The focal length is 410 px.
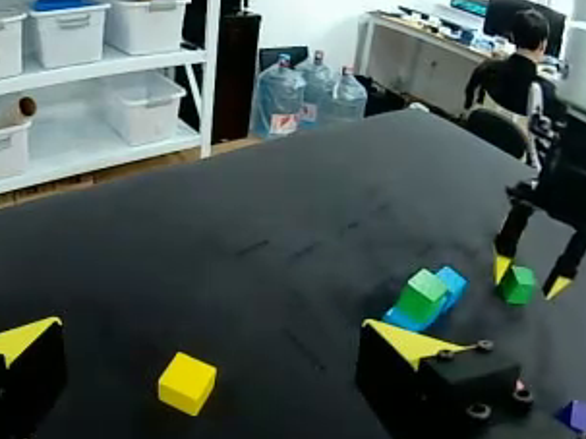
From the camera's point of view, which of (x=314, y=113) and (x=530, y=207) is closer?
(x=530, y=207)

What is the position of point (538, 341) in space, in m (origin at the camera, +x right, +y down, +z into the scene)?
(0.273, 0.136, 0.373)

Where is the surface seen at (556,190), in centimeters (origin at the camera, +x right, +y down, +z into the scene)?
(25.2, -1.9, 32.8)

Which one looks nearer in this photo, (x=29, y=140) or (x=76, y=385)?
(x=76, y=385)

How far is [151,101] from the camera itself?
154.8cm

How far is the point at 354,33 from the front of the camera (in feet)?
9.10

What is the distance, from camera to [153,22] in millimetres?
1368

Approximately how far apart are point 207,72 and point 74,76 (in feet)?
1.98

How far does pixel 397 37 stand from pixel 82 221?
3.24m

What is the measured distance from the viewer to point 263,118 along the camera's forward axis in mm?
2177

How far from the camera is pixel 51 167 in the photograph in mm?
1377

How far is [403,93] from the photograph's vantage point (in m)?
3.26

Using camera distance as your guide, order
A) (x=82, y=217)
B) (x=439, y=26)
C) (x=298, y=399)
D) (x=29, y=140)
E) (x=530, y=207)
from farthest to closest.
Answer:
(x=439, y=26) → (x=29, y=140) → (x=82, y=217) → (x=530, y=207) → (x=298, y=399)

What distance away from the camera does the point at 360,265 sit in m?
0.43

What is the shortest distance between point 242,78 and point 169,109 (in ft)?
1.53

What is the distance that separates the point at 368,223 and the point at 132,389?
33.1 centimetres

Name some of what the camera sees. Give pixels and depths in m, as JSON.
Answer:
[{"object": "yellow cube", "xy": [188, 381], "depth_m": 0.253}]

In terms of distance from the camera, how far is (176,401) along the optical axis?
0.837 feet
